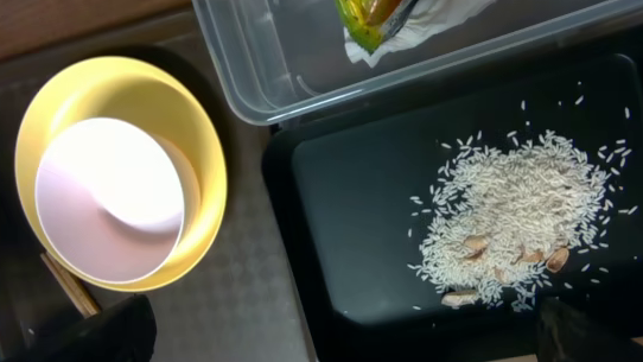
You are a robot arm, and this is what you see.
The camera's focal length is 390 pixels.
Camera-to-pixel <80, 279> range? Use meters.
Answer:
Its depth is about 0.352 m.
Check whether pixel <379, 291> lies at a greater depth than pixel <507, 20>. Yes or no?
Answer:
Yes
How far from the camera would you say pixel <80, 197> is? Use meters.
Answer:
It's 0.317 m away.
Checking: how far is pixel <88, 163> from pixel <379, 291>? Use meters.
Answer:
About 0.254 m.
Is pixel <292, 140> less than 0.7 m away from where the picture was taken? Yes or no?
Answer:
Yes
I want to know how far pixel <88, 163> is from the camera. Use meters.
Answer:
Depth: 0.317 m.
